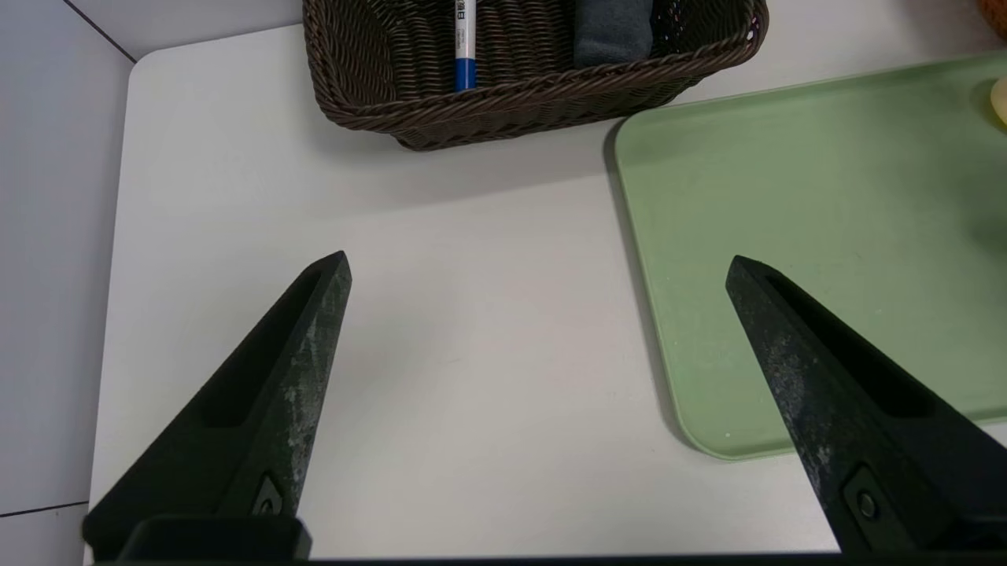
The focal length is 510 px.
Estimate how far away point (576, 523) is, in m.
0.33
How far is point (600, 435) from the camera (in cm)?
34.8
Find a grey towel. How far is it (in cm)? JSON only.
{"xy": [614, 36], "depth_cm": 37.3}
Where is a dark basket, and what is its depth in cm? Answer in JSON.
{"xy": [379, 40], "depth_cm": 43.1}
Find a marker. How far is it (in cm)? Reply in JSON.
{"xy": [462, 44], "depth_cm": 39.0}
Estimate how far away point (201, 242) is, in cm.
42.1
